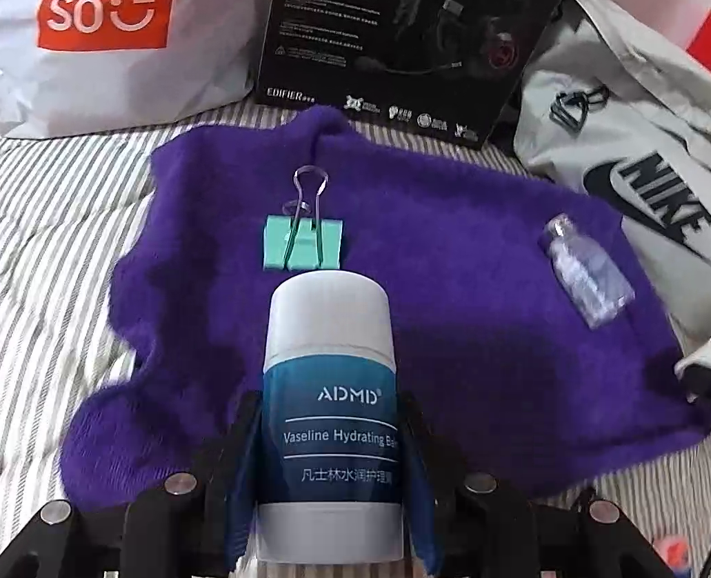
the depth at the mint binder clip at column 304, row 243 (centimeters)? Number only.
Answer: 22.2
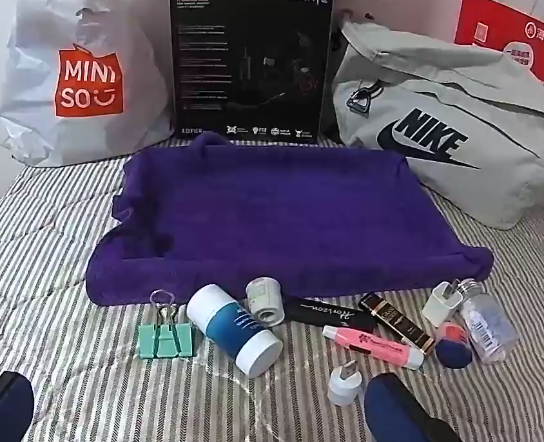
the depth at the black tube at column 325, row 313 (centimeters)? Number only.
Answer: 32.4
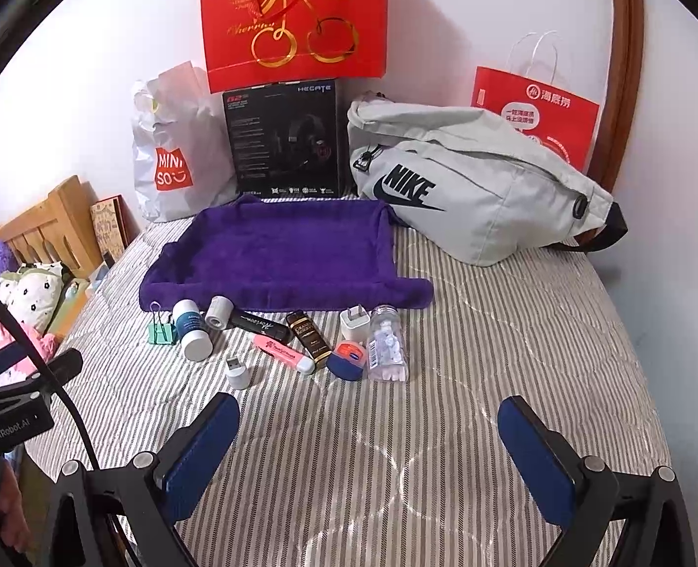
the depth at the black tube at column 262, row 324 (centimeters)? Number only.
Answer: 33.4
